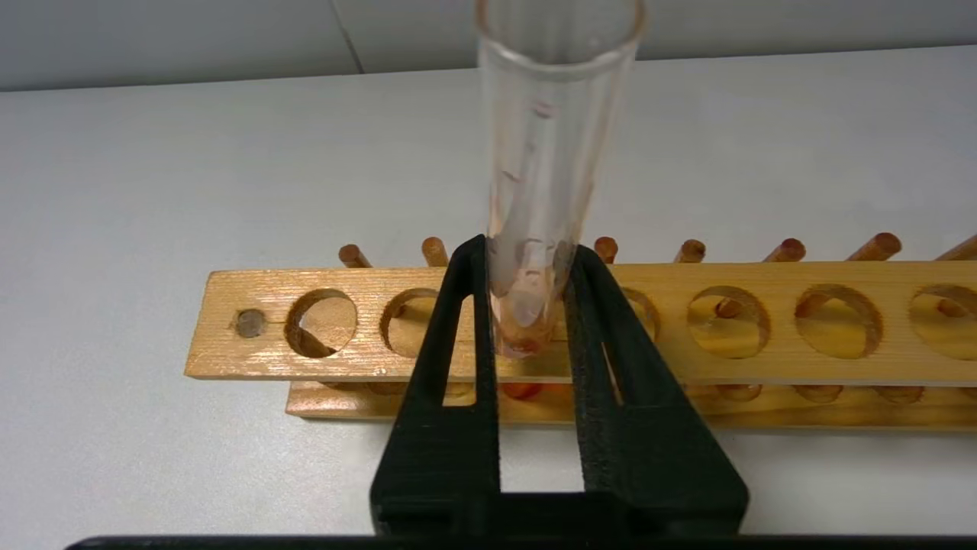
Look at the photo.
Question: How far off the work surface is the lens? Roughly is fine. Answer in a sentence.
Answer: The lens's height over the work surface is 9 inches.

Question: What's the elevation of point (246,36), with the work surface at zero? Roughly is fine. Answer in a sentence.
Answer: Relative to the work surface, the height of point (246,36) is 1 inch.

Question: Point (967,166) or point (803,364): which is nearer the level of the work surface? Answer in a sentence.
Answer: Of point (967,166) and point (803,364), point (967,166) is lower.

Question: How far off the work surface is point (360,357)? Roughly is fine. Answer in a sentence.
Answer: Relative to the work surface, the height of point (360,357) is 4 inches.

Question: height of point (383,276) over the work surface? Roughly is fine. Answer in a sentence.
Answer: Point (383,276) is 4 inches above the work surface.

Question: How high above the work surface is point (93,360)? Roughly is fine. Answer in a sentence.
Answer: Measured up from the work surface, point (93,360) is at 0 inches.

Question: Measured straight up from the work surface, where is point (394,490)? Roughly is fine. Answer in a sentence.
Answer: Relative to the work surface, the height of point (394,490) is 6 inches.

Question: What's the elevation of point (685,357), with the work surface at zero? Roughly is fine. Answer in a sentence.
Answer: Relative to the work surface, the height of point (685,357) is 4 inches.

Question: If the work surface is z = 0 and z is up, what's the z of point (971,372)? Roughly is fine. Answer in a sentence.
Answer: Point (971,372) is 4 inches above the work surface.

